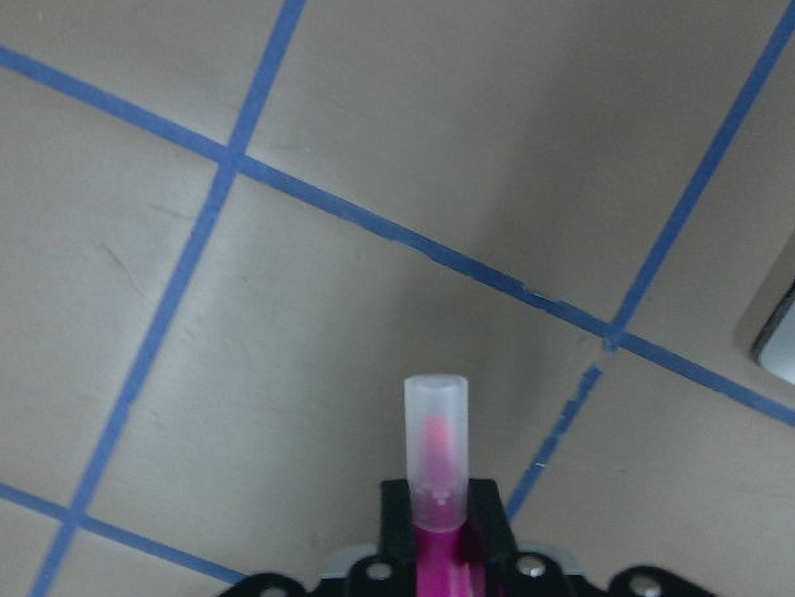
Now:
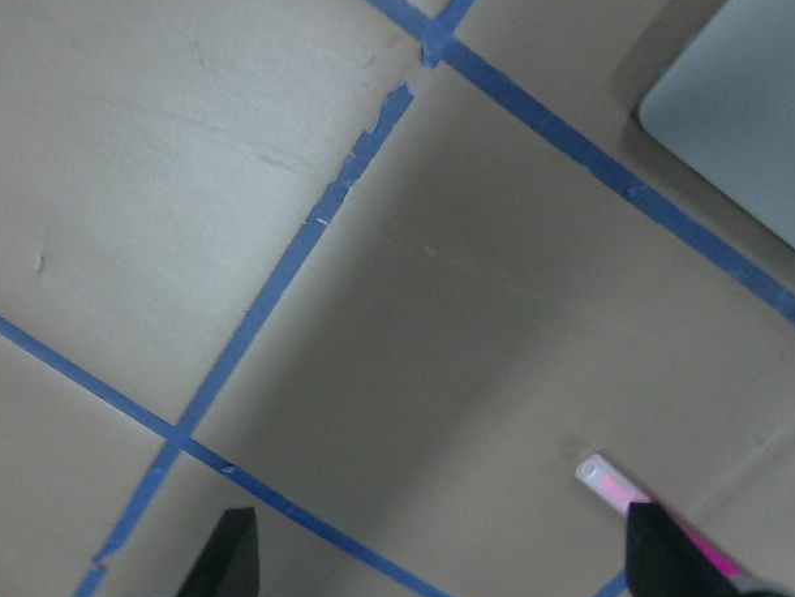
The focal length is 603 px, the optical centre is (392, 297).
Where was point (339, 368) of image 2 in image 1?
hidden
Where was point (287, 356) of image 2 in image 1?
hidden
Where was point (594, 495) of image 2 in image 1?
out of view
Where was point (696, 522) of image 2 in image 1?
out of view
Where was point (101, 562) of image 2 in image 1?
out of view
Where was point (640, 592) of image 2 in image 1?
on the gripper
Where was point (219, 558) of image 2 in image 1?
on the gripper
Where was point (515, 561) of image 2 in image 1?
out of view
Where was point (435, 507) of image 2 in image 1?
out of view
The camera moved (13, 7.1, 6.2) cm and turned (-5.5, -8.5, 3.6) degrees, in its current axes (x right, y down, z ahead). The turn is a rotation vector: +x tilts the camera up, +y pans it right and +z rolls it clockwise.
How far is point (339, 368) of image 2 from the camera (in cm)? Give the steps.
Match in image 1: hidden, so can't triangulate
Estimated depth ≈ 32.6 cm
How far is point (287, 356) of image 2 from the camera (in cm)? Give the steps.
Match in image 1: hidden, so can't triangulate
Estimated depth ≈ 32.7 cm
